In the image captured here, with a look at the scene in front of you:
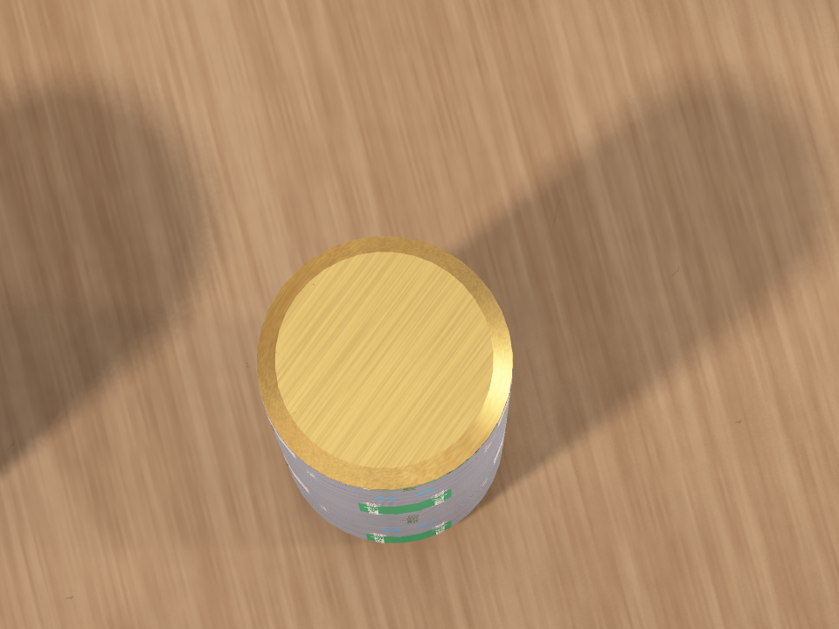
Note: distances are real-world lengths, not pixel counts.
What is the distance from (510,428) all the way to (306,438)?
0.142 m

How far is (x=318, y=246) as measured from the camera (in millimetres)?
864

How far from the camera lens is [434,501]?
0.767 metres

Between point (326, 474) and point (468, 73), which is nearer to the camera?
point (326, 474)

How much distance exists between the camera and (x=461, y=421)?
0.723 metres

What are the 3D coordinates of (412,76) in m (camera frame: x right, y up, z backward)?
(-0.002, 0.059, -0.871)

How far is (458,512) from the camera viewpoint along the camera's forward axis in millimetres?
824

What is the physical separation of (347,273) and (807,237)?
0.176 meters

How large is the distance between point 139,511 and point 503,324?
15.9 cm

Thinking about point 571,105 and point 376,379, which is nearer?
point 376,379

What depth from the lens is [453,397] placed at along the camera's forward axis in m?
0.723

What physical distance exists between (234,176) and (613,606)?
0.461ft

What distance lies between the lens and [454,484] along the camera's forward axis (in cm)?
75.4

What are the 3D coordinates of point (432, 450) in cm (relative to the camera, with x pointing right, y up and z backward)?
(0.3, -2.8, -72.2)

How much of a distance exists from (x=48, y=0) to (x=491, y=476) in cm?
16.5

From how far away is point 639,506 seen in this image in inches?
33.63

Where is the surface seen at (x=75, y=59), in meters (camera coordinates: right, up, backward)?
(-0.085, 0.063, -0.872)

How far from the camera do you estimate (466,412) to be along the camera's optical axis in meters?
0.723

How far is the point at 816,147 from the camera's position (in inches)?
34.14

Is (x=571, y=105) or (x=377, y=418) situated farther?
(x=571, y=105)
